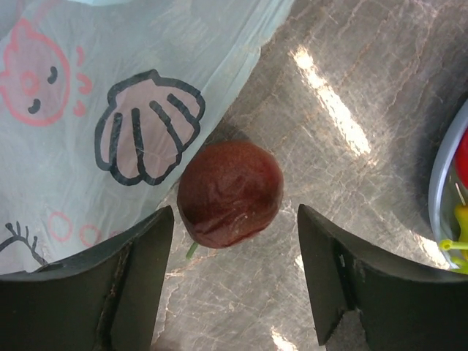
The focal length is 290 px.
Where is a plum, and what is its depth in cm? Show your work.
Location: (229, 193)
Endpoints: (179, 212), (281, 169)
Apparent span = √((281 − 179)² + (212 − 169)²) = 111 px
True span ≈ 5.7 cm
Depth = focal length × true span ÷ apparent span = 290 × 5.7 ÷ 111 = 14.9 cm
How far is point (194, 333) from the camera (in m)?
0.24
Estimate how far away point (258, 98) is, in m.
0.17
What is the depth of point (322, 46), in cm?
16.2
